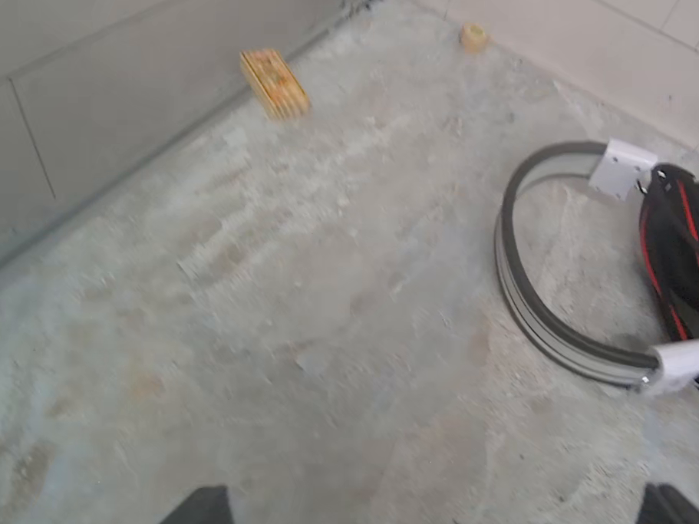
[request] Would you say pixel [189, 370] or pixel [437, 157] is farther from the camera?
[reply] Pixel [437, 157] is the more distant one.
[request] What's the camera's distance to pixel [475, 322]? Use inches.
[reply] It's about 12 in away.
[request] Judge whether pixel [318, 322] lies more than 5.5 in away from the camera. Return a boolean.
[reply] True
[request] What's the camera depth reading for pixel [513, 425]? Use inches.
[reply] Estimated at 11 in.
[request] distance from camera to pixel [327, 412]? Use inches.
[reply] Close to 11 in.
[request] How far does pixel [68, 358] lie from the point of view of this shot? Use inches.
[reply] About 11 in from the camera.
